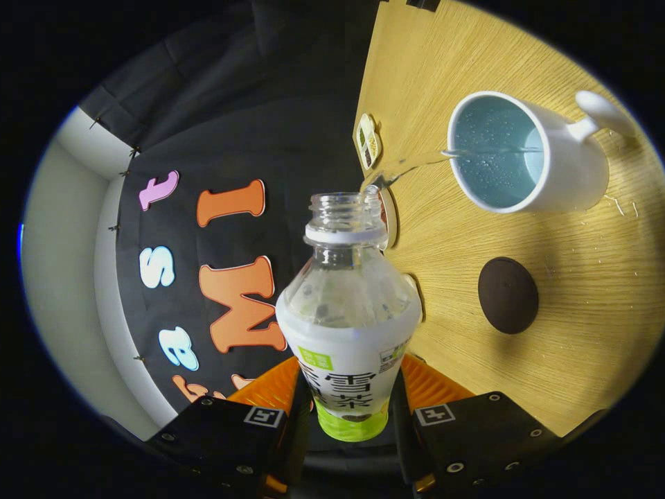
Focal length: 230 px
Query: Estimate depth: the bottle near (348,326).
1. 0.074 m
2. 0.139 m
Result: 1
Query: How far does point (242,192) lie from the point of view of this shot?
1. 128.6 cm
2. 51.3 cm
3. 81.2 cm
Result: 3
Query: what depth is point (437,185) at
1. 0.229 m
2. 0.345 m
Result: 2
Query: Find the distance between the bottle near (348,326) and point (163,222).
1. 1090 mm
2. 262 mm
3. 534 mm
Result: 1
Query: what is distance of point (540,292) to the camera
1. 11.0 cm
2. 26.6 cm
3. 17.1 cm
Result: 3
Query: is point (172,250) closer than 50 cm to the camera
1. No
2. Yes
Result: 1
